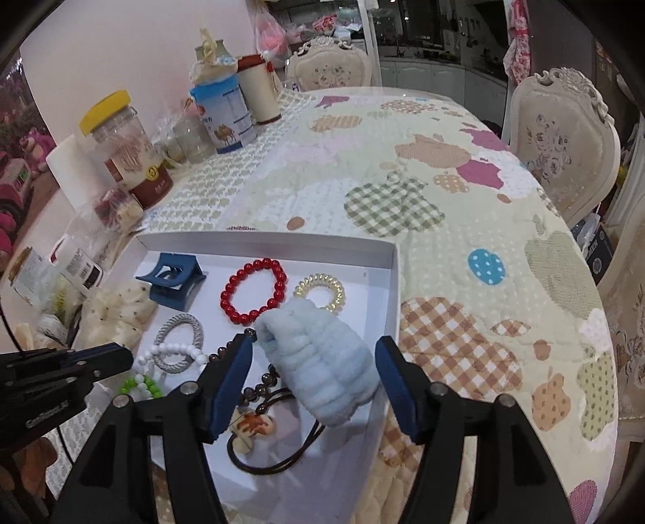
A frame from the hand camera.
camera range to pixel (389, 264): 20 cm
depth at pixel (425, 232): 23 cm
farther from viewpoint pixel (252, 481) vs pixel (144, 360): Pixel (144, 360)
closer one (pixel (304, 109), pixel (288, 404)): Pixel (288, 404)
